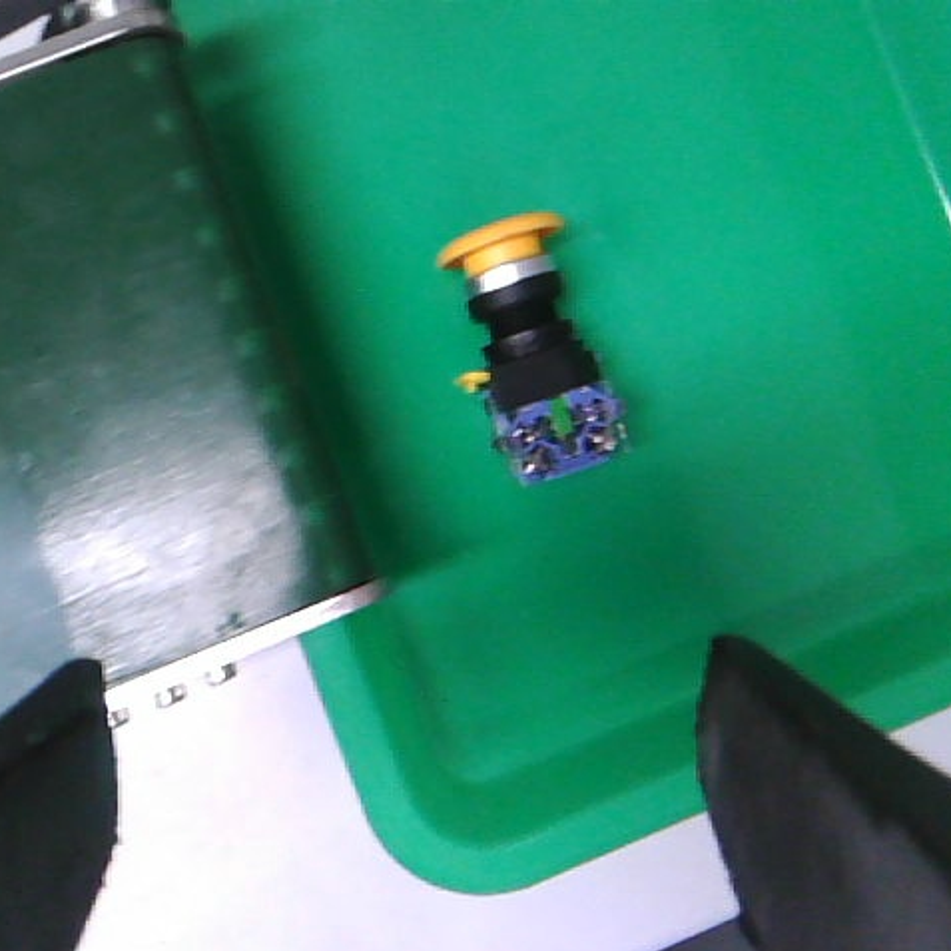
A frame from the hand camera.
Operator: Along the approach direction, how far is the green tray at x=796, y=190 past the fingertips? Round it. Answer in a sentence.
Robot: Projected onto the approach axis, the distance from the fingertips to the green tray at x=796, y=190 comes to 23 cm.
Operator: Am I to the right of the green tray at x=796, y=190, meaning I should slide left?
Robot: No.
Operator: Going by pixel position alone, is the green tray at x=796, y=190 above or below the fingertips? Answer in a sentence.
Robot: The green tray at x=796, y=190 appears above the fingertips in the image.
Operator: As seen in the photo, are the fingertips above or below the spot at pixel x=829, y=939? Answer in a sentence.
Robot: The fingertips appear above the spot at pixel x=829, y=939 in the photo.
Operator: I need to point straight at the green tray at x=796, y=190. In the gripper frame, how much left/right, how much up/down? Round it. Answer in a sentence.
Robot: The in-plane displacement from the gripper axis to the green tray at x=796, y=190 amounts to 12 cm right and 4 cm up.
